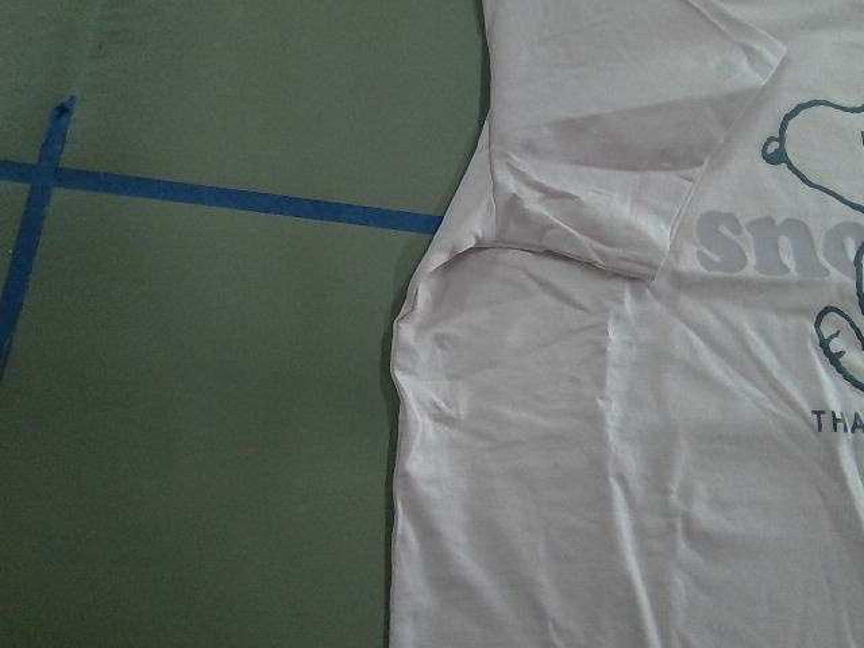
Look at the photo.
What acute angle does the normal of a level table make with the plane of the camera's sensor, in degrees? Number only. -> 76
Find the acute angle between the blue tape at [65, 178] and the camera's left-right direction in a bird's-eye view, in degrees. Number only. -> 6
